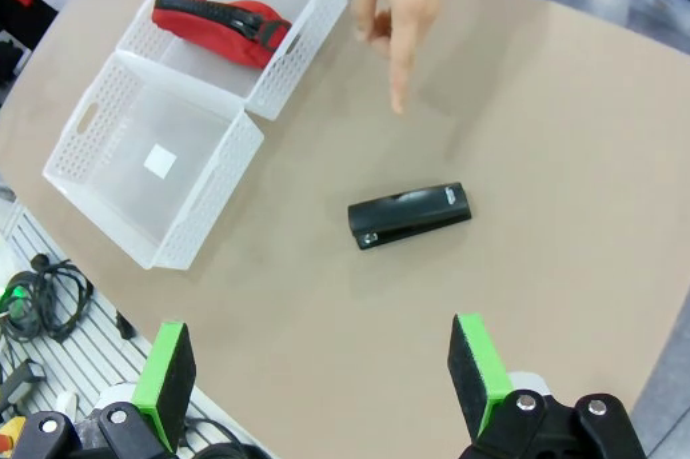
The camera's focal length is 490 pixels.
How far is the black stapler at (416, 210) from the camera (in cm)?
46.6
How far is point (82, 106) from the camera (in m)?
0.656
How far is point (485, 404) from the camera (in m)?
0.100
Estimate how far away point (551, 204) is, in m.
0.436
